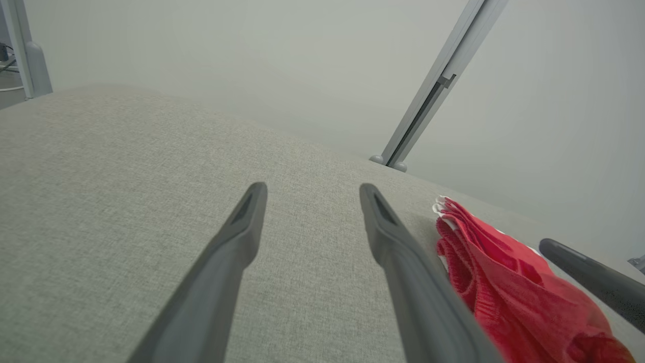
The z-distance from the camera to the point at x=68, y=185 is 0.198 m.
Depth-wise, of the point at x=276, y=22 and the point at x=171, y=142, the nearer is the point at x=171, y=142.
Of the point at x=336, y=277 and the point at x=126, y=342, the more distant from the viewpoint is the point at x=336, y=277.
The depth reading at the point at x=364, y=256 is 0.234 m.
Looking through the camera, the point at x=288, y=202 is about 0.259 m away.
